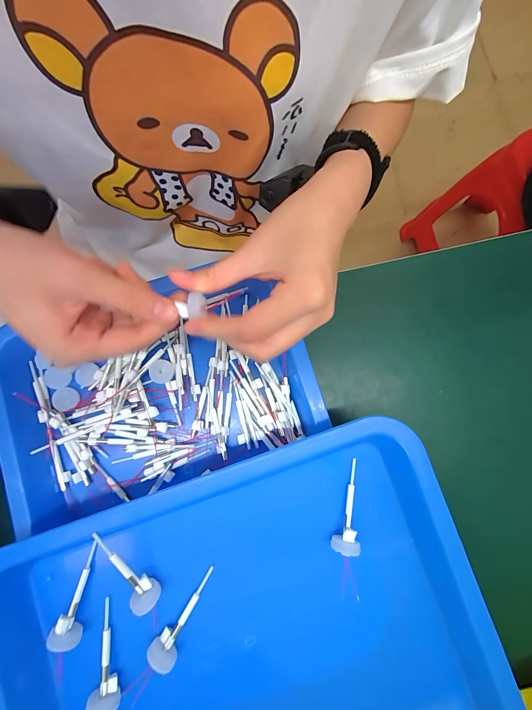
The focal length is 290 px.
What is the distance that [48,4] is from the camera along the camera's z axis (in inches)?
5.90

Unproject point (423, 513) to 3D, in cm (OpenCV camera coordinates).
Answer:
(11.4, 11.5, 21.3)

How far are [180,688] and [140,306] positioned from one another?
26.9cm

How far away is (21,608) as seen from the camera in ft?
0.691

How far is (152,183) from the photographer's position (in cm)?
27.4

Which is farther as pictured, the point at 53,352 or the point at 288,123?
the point at 288,123

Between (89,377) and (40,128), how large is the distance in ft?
0.632

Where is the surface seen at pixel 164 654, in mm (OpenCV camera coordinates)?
(-71, 211, 208)

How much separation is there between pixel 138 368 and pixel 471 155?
1477 mm

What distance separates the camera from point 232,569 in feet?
0.747

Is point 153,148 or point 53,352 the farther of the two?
point 153,148

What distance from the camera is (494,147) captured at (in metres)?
1.153

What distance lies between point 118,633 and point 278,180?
14.74 inches

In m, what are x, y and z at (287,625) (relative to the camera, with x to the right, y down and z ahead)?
(0.016, 0.207, 0.225)

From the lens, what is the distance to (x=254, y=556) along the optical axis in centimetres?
23.1

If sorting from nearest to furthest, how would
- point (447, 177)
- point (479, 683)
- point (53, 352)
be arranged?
1. point (53, 352)
2. point (479, 683)
3. point (447, 177)

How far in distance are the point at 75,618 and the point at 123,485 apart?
89mm

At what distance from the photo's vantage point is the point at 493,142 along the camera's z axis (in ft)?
3.751

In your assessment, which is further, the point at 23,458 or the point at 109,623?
the point at 23,458

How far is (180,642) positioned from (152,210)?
0.373 metres

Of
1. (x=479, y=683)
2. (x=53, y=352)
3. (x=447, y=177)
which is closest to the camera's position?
(x=53, y=352)

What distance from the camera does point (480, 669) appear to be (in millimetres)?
202

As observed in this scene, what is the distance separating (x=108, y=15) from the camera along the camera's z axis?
0.517 feet
